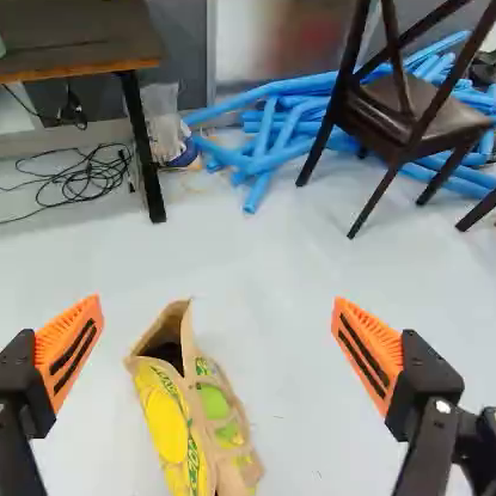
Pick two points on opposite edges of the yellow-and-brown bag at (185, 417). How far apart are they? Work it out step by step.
Physical size: about 24.8 cm
Edges: (149, 430), (239, 400)
Apparent size = sqrt((239 - 149)^2 + (430 - 400)^2) = 95 px
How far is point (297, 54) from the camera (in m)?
1.451
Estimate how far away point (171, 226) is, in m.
1.227
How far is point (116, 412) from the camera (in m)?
0.819
